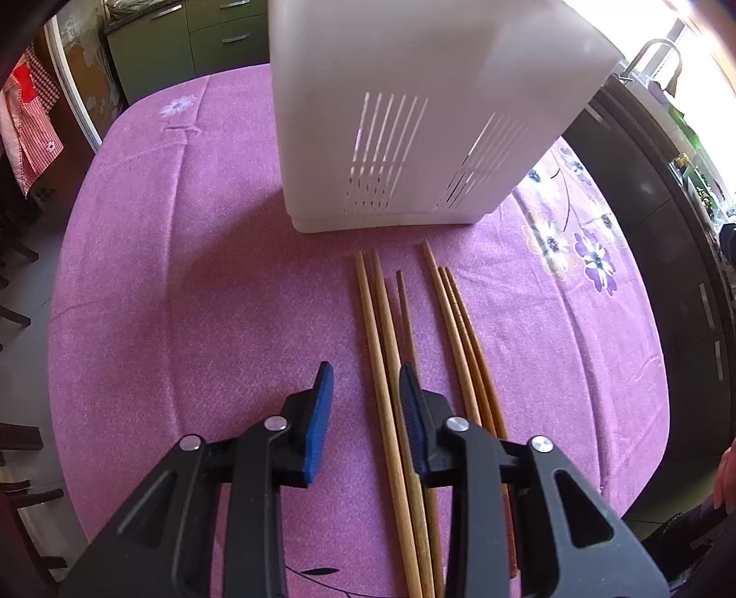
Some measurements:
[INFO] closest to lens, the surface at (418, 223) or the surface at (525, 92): surface at (525, 92)
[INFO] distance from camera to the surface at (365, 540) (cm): 11.0
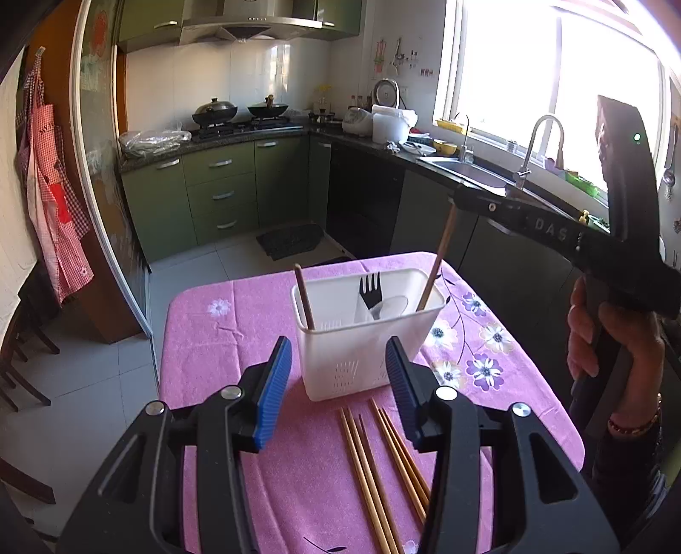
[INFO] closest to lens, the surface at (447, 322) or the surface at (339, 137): surface at (447, 322)
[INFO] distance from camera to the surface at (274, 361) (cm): 10.4
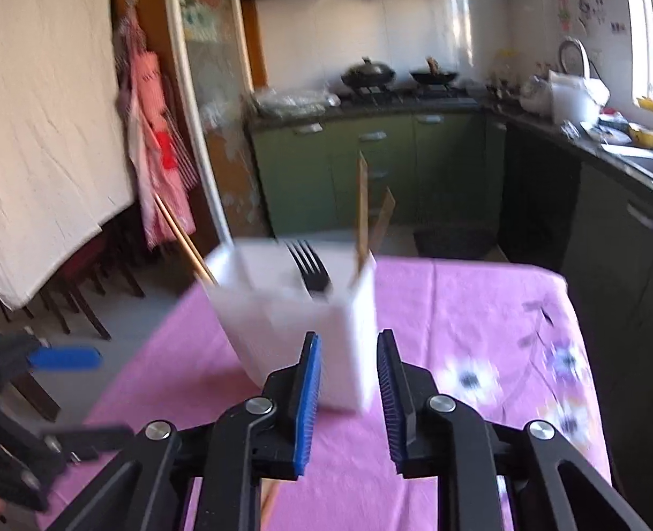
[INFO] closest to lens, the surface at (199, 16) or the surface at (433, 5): surface at (199, 16)
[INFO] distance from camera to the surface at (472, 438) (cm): 6.3
